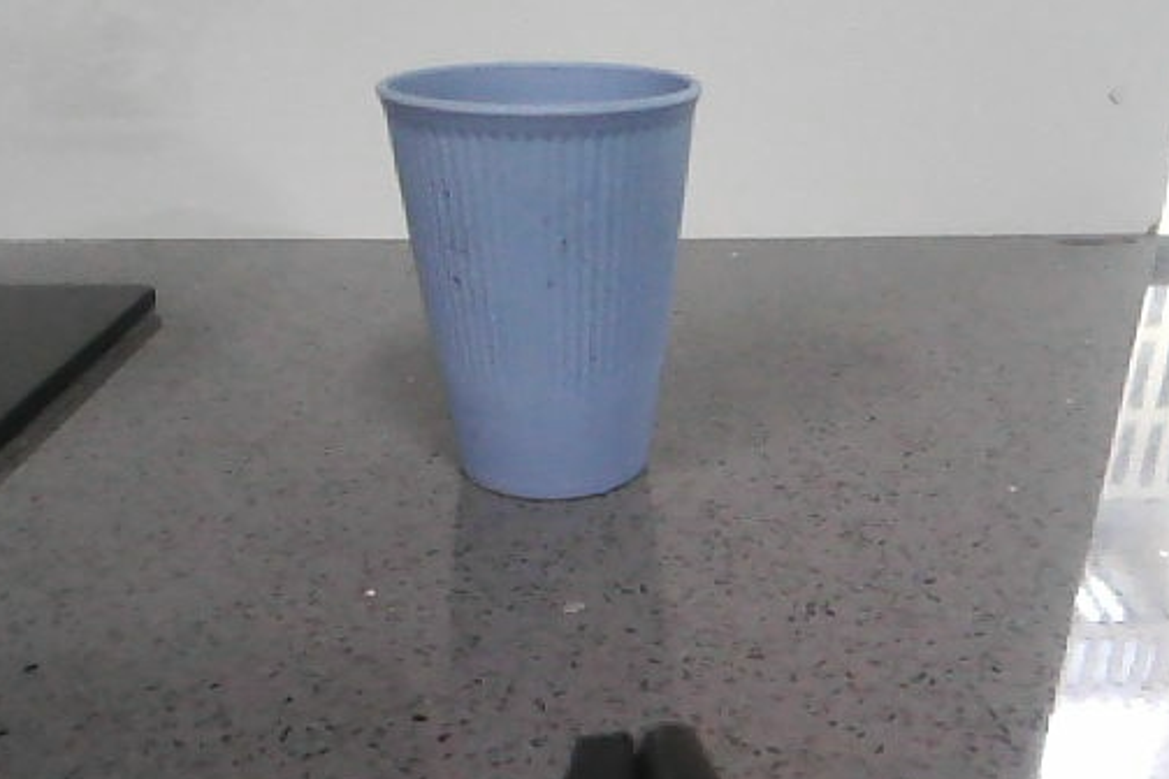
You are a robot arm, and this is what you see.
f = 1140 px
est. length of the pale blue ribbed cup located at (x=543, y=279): 5.0 inches
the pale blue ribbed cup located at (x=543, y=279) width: 2.6 inches
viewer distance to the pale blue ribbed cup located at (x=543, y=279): 11.1 inches
